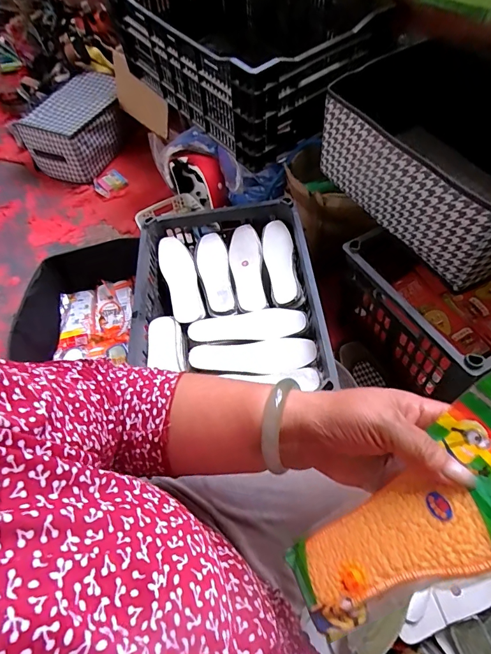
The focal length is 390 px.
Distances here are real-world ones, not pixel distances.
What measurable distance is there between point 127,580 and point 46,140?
5.513 feet

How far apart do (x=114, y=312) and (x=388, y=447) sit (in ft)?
3.013

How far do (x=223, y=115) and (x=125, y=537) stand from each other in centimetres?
98.9

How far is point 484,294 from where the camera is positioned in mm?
905

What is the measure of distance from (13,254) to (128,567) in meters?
1.514

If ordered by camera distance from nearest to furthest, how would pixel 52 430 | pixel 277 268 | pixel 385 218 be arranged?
1. pixel 52 430
2. pixel 385 218
3. pixel 277 268

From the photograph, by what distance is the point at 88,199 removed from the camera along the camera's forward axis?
1482 mm

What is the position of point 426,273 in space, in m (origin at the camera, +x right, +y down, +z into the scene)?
(0.429, -0.126, 0.927)

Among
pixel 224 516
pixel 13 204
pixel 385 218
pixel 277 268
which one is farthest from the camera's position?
pixel 13 204

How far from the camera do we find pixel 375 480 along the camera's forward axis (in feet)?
0.921

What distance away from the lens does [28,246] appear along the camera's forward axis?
1424mm

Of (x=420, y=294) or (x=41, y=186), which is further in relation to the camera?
(x=41, y=186)

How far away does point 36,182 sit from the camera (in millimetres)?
1678

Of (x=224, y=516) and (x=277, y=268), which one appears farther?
(x=277, y=268)

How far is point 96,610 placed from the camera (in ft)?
0.595

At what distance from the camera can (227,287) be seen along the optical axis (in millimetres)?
831

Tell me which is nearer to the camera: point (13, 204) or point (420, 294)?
point (420, 294)

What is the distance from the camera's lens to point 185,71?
3.007 ft

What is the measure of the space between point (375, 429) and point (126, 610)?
170mm

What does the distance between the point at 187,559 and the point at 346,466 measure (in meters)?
0.125

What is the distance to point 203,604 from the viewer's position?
0.727 ft

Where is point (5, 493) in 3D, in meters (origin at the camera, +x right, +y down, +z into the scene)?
(-0.116, 0.080, 0.189)

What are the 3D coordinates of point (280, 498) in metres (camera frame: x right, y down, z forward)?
(0.035, 0.168, 0.385)
